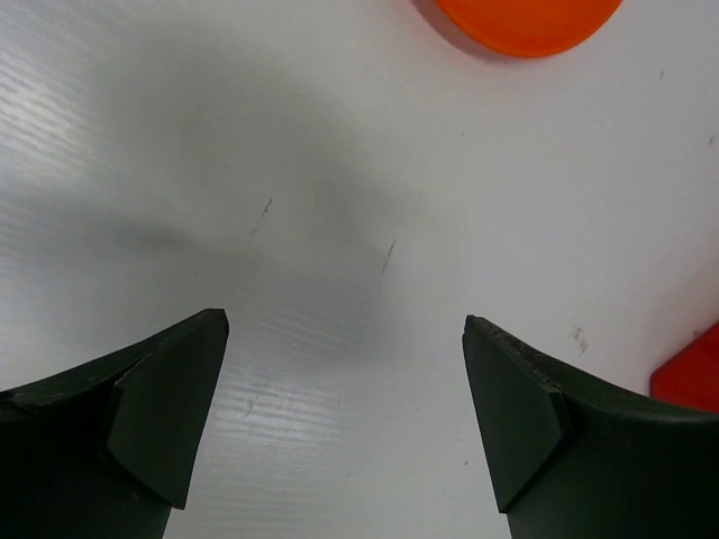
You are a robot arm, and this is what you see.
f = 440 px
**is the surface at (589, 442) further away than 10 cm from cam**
No.

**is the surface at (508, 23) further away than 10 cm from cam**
Yes.

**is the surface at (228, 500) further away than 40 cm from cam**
No.

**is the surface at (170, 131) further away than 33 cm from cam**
No.

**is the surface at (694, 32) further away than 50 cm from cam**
No.

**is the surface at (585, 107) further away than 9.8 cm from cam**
Yes.

